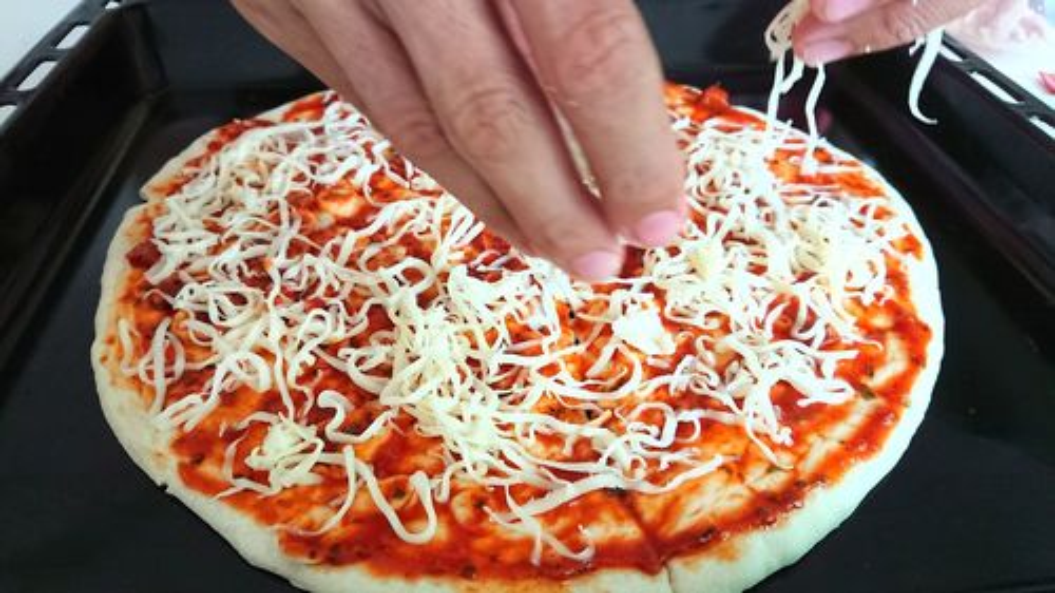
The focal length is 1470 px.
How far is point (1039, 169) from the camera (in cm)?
56.9
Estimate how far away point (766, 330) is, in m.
0.51
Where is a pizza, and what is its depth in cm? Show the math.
Pixel: (511, 364)
Edges: (93, 351), (935, 370)
Size in pixels = √((935 − 93)² + (370 − 351)²) = 842 px
Physical size ≈ 28.5 cm
Distance from the camera = focal length × physical size / size in pixels = 1470 × 28.5 / 842 = 49.8 cm
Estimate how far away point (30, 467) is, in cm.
48.1
